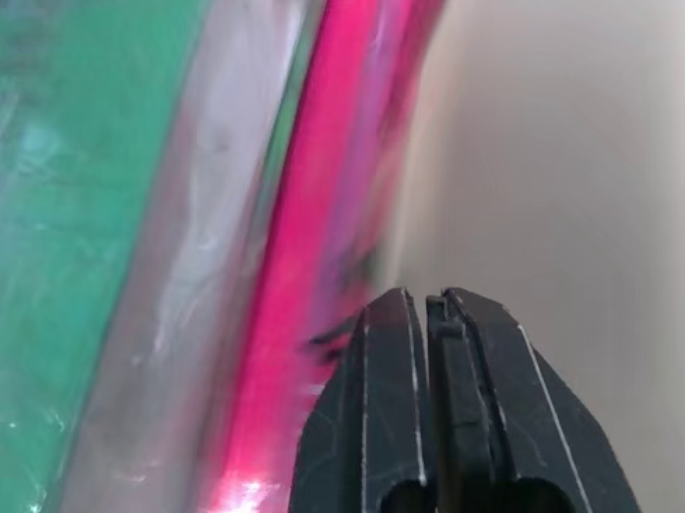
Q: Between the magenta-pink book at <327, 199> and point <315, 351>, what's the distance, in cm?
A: The distance is about 2.8 cm.
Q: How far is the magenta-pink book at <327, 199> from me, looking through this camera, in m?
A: Roughly 0.104 m.
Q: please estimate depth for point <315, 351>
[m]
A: Approximately 0.097 m.
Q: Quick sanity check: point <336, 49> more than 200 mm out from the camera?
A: no
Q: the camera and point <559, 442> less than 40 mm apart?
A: no
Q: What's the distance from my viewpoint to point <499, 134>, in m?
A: Maybe 0.127 m.
